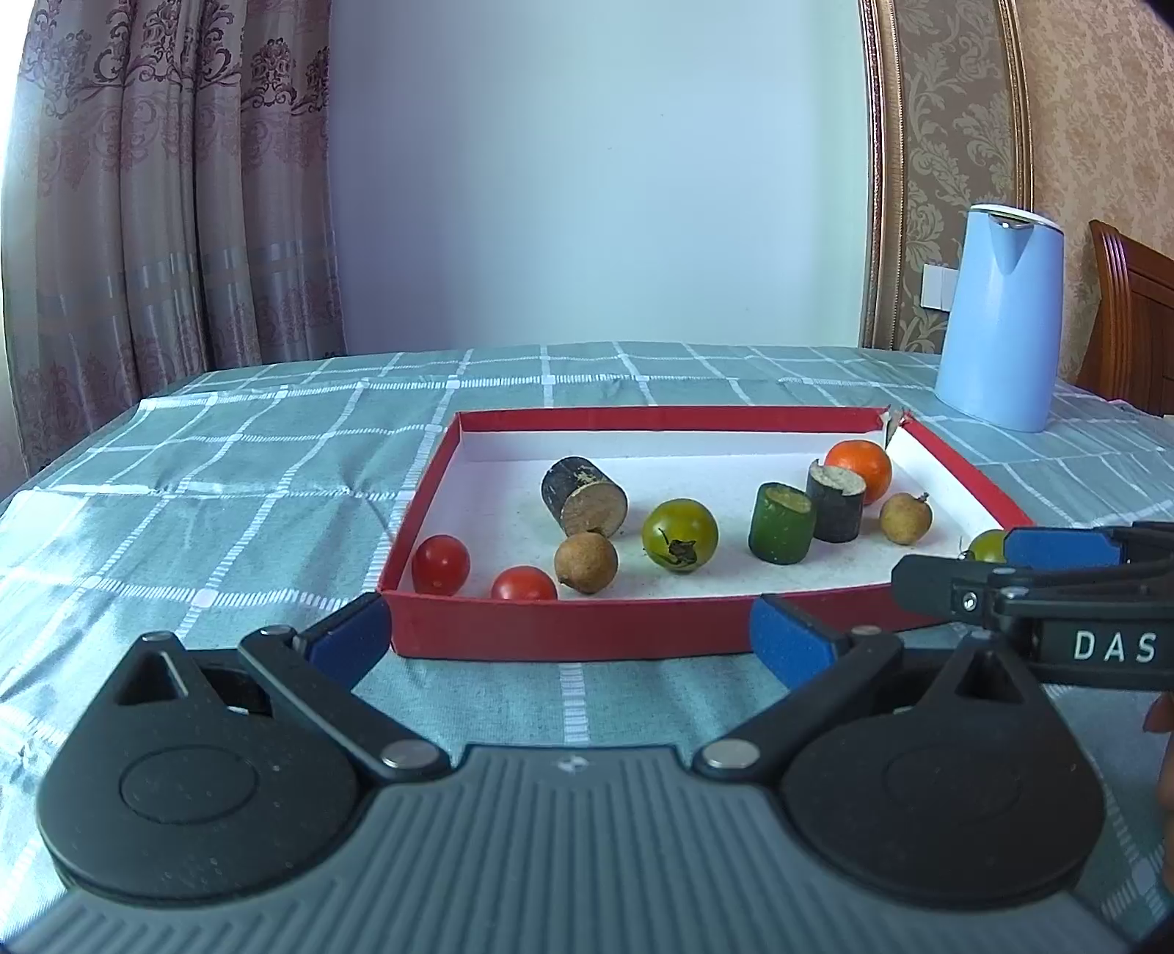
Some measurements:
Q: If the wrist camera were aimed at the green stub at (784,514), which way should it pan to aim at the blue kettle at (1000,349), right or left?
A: Right.
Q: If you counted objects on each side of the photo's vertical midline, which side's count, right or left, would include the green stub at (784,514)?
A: Right.
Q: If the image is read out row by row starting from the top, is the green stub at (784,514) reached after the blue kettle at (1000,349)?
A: Yes.
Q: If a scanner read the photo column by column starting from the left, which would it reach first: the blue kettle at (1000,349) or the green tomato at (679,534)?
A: The green tomato.
